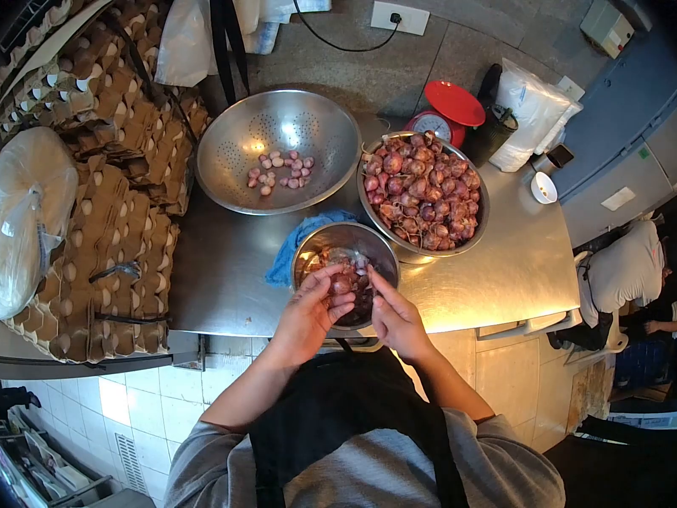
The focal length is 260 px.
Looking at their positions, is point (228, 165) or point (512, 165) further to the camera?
point (512, 165)

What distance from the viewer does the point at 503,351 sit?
130.7 cm

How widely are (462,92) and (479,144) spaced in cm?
15.5

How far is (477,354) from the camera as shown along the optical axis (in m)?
1.315

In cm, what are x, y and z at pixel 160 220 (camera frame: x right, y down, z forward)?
(-37.7, -7.4, 45.6)

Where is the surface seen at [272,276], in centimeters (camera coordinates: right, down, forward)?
(-13.4, 4.5, 51.5)

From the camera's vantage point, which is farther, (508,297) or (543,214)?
(543,214)

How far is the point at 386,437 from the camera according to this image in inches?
8.27

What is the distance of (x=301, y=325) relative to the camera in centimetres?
31.4

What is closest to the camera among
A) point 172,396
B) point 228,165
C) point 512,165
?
point 228,165

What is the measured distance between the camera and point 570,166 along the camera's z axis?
58.0 cm

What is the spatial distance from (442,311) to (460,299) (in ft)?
0.177

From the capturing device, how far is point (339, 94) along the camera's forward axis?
0.615 metres

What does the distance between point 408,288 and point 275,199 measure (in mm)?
366

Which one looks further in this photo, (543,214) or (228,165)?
(543,214)

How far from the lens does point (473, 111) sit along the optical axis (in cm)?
51.5

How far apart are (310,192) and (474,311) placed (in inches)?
18.89

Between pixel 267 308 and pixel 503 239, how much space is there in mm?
626

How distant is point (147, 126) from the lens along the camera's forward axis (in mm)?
316

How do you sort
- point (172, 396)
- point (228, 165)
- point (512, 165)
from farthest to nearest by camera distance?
point (172, 396) → point (512, 165) → point (228, 165)

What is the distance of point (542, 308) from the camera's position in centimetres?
56.3

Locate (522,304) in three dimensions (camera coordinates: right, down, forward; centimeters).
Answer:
(49.4, 13.1, 55.8)

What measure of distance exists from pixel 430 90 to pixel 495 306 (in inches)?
21.63
